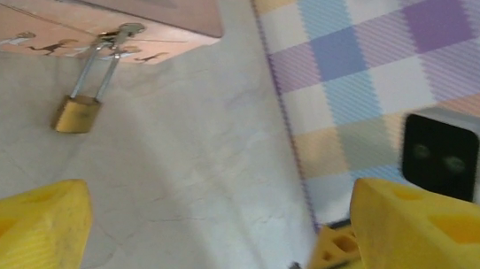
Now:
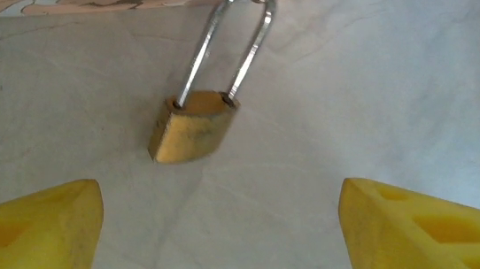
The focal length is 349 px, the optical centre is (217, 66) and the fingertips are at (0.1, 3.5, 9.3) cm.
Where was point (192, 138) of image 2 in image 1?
[77, 117]
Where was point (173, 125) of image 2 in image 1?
[68, 106]
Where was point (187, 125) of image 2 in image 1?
[75, 107]
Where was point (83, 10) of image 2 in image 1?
[24, 51]
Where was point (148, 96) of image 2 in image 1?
[52, 99]
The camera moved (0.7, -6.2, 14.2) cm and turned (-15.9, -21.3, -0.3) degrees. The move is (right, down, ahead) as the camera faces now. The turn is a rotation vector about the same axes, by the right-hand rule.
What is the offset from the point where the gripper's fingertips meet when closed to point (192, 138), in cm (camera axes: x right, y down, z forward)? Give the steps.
In image 1: (77, 117)
Lens distortion: small
Corrected for the turn = (77, 117) rotated by (15.9, 21.3, 0.3) degrees = (214, 18)
Shift in y = 18 − 138 = -120 px
Pixels from centre = 18 − 66 = -48 px
Depth = (focal length × move down − pixels from centre × move ahead) ÷ shift = (349 × (-6.2) − (-48) × 14.2) ÷ (-120) = (-2163.8 − (-681.6)) ÷ (-120) = -1482.2 ÷ (-120) = 12.4 cm
Right of the camera = (x − centre x) × depth ÷ focal length = (192 − 217) × 12.4 ÷ 349 = -0.9 cm
Down from the camera = (y − centre y) × depth ÷ focal length = (138 − 66) × 12.4 ÷ 349 = 2.6 cm
Offset = (right, down, depth) − fingertips = (-0.9, 2.6, 12.4) − (0.1, 3.5, 9.3) = (-1.0, -0.9, 3.1) cm
Between the fingers? no
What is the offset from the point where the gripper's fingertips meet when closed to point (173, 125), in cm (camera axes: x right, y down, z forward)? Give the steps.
In image 1: (68, 106)
Lens distortion: small
Corrected for the turn = (68, 106) rotated by (15.9, 21.3, 0.3) degrees = (206, 8)
Shift in y = 8 − 125 = -117 px
Pixels from centre = 8 − 66 = -58 px
Depth = (focal length × move down − pixels from centre × move ahead) ÷ shift = (349 × (-6.2) − (-58) × 14.2) ÷ (-117) = (-2163.8 − (-823.6)) ÷ (-117) = -1340.2 ÷ (-117) = 11.5 cm
Right of the camera = (x − centre x) × depth ÷ focal length = (173 − 217) × 11.5 ÷ 349 = -1.4 cm
Down from the camera = (y − centre y) × depth ÷ focal length = (125 − 66) × 11.5 ÷ 349 = 1.9 cm
Offset = (right, down, depth) − fingertips = (-1.4, 1.9, 11.5) − (0.1, 3.5, 9.3) = (-1.5, -1.6, 2.2) cm
Between the fingers? no
